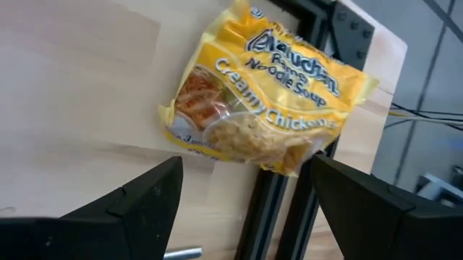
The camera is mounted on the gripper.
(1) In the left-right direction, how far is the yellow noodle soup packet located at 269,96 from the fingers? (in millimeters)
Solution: Right by 15 mm
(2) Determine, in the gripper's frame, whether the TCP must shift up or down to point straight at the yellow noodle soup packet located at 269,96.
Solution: Up
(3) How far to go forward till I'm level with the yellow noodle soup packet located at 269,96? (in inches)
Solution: Roughly 2.3 in
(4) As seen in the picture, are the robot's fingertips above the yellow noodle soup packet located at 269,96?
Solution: No
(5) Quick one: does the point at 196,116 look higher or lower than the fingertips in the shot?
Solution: Higher
